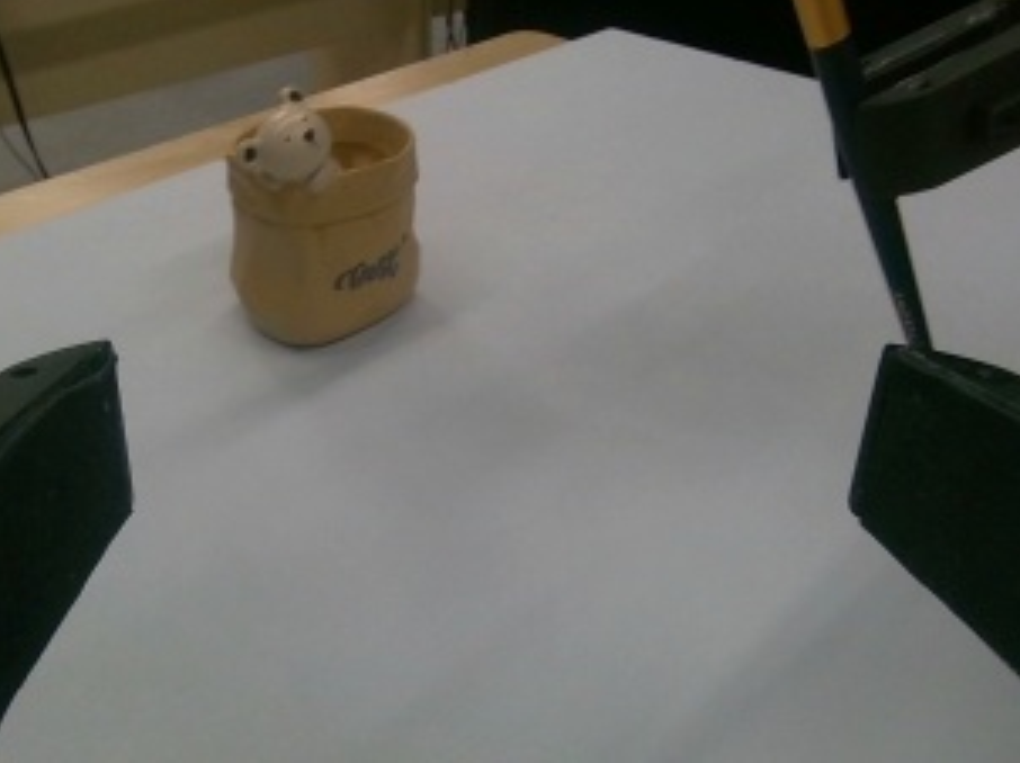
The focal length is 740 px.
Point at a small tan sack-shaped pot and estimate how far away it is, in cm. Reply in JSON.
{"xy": [325, 241], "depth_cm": 28.6}
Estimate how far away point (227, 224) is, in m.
0.41
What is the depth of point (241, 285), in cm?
31.4
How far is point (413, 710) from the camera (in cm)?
19.8
